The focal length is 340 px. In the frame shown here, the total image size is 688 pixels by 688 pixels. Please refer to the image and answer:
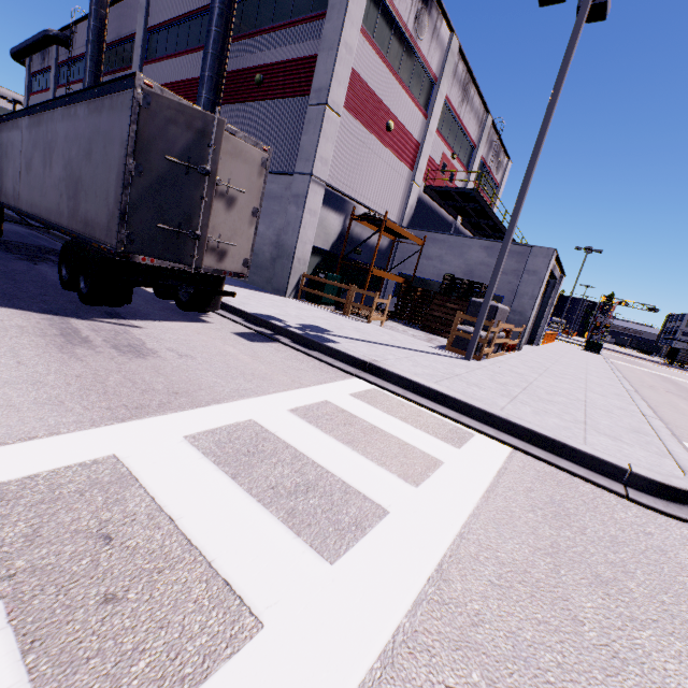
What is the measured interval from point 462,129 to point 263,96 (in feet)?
45.9

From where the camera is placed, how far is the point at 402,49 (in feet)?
51.8

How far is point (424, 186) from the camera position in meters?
20.8

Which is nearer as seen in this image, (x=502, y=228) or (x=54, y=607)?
(x=54, y=607)

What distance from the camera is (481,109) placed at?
78.0 ft

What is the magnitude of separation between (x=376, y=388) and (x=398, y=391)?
393 millimetres

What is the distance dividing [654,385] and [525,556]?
23.4 metres

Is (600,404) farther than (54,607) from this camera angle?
Yes

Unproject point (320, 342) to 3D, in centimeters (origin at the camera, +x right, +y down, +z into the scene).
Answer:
(-51, -4, 759)

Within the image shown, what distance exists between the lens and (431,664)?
183cm

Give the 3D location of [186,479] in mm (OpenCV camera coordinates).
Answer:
(-1252, 1081, 2734)

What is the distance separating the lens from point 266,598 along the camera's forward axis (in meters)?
1.96

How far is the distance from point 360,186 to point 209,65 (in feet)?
25.9

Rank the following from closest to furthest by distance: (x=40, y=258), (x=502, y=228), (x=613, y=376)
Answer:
1. (x=40, y=258)
2. (x=613, y=376)
3. (x=502, y=228)

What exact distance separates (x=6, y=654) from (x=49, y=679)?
0.76 feet

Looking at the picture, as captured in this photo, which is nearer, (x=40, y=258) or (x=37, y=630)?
(x=37, y=630)

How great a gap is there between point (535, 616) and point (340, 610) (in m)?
1.36

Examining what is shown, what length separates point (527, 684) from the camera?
6.08 ft

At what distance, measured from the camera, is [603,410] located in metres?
8.07

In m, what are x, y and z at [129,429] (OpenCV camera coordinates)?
(-1.99, 0.79, 3.20)

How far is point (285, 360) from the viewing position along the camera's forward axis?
6547mm

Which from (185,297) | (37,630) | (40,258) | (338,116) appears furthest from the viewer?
(338,116)

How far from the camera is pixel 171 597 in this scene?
6.03 feet
